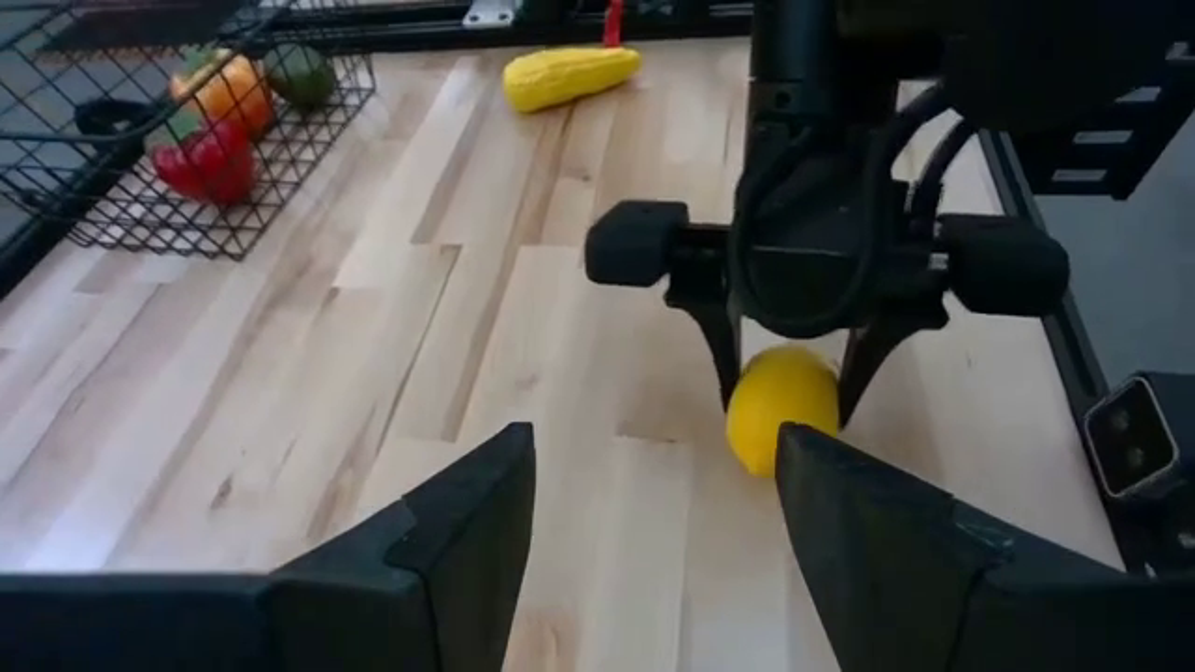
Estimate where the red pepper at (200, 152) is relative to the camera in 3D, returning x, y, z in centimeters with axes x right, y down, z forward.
(-30.9, -14.6, 46.0)

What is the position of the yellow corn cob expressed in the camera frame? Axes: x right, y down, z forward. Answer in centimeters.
(-4.1, -22.3, 50.6)

